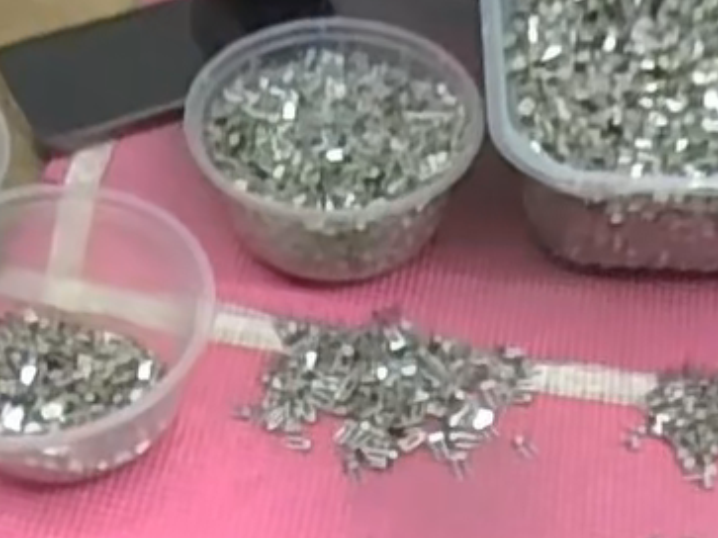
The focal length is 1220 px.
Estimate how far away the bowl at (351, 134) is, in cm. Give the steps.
Opposite edges: (181, 128), (484, 128)
Physical size ≈ 12.7 cm
Apparent size = 484 - 181 = 303 px
Depth = focal length * physical size / apparent size = 1220 * 12.7 / 303 = 51.1 cm
